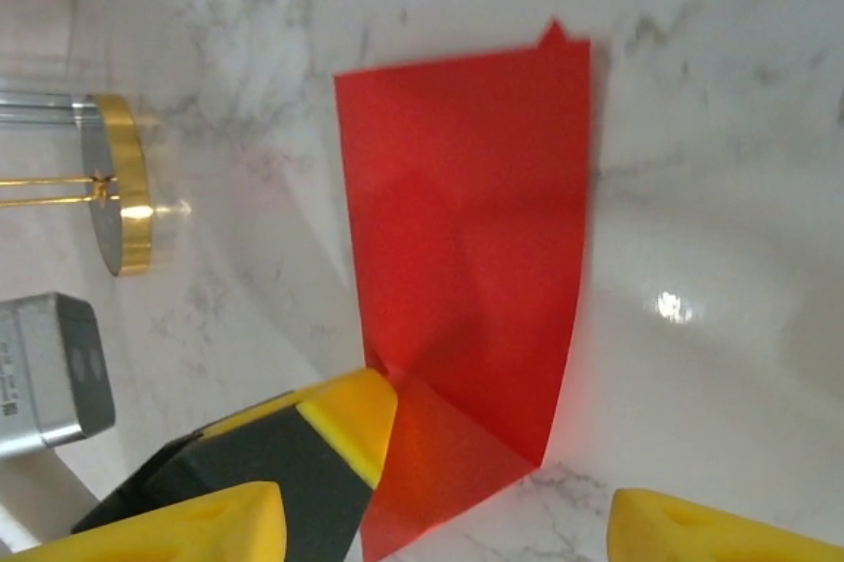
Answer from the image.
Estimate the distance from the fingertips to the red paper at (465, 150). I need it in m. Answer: 0.100 m
